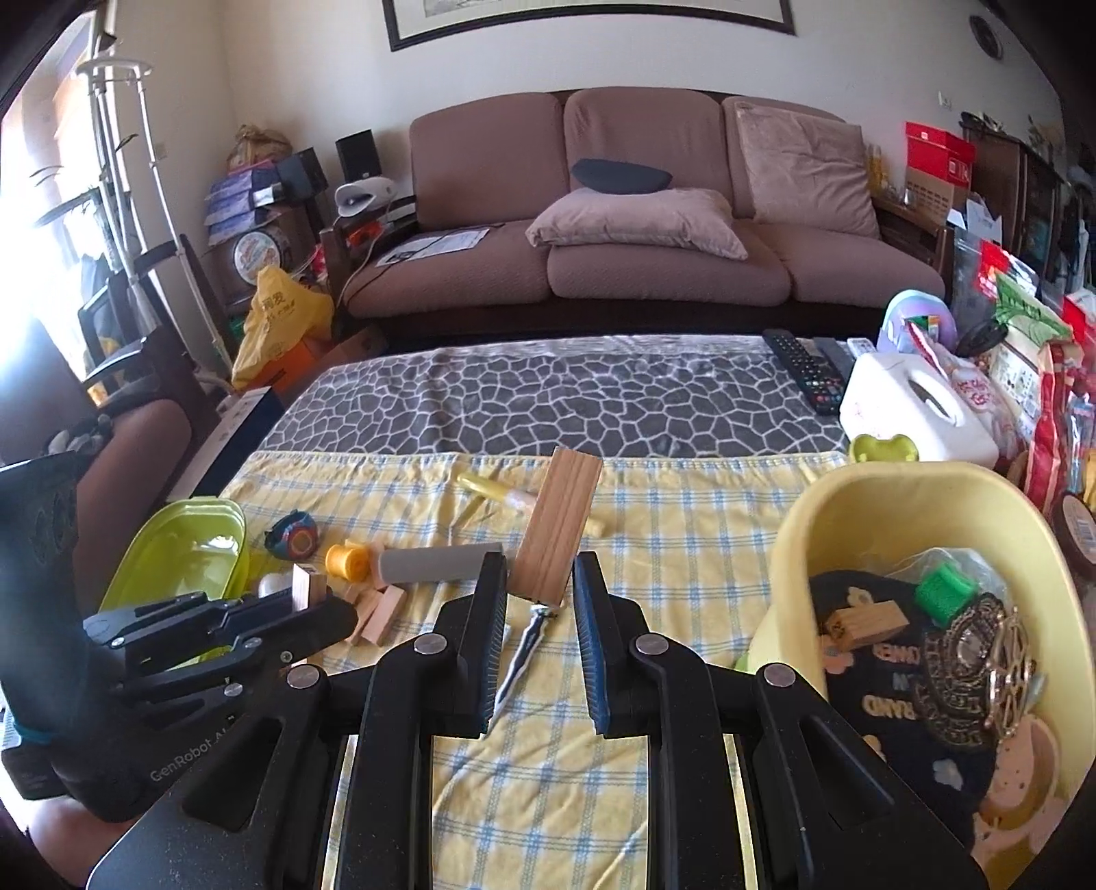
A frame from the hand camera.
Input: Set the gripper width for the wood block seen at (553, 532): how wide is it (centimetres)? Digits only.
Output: 1.6
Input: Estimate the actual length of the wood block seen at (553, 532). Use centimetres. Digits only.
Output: 5.0
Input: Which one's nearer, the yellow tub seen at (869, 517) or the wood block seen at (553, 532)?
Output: wood block
